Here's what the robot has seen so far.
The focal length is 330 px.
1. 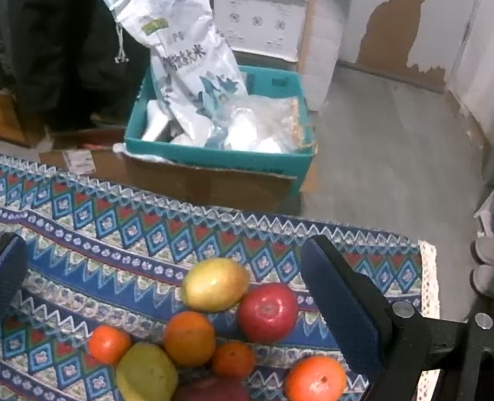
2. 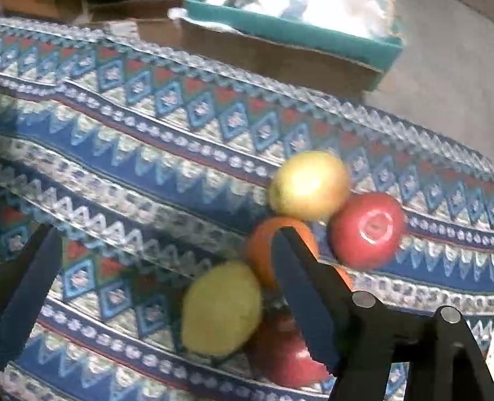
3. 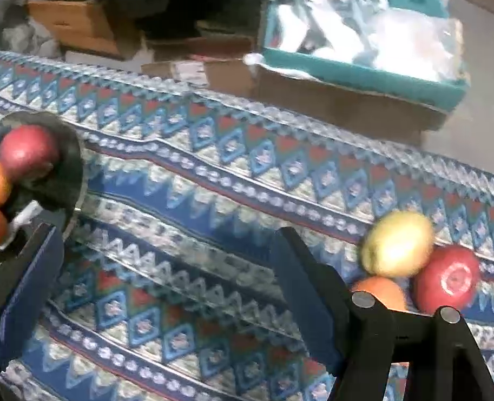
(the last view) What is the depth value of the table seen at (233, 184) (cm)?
34.9 centimeters

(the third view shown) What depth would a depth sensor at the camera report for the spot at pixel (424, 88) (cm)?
44.5 centimeters

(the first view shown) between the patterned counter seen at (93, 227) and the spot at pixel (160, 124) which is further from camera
the spot at pixel (160, 124)

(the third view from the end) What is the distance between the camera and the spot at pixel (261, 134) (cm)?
62.0 centimeters

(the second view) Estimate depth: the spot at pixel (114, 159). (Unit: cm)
30.7 centimeters

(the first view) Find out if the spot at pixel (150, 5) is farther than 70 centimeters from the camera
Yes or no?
no

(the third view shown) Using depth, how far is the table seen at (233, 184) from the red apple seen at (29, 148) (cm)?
22.7 centimeters

